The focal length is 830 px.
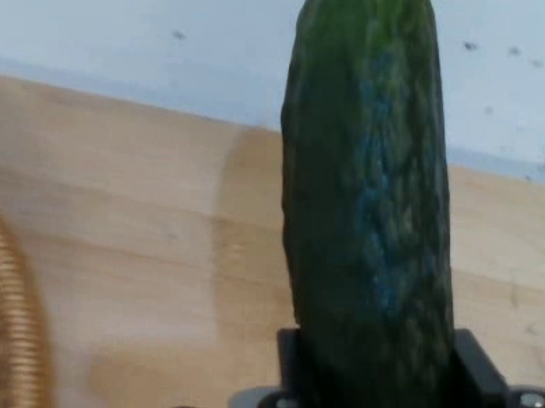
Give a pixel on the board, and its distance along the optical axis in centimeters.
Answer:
[154,261], 38.0 centimeters

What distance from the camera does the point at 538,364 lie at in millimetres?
359

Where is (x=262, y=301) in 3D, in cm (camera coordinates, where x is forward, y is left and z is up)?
(37.3, 0.5, -4.4)

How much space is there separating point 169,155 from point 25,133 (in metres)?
0.07

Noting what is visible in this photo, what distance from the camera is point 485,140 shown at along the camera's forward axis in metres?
0.39

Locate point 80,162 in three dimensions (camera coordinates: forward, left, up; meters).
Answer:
(0.394, 0.092, 0.020)

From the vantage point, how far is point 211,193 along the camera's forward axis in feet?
1.27

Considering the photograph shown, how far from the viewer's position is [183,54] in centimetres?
40.9

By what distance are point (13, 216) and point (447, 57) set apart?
218 millimetres

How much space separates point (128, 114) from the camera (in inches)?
15.72

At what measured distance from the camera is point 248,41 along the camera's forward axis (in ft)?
1.34

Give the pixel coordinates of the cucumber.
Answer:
[372,205]

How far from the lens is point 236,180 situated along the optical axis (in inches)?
15.26

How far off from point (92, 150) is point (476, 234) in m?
0.18

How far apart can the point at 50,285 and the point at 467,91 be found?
21.2cm

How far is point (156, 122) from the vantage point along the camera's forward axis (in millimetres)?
397
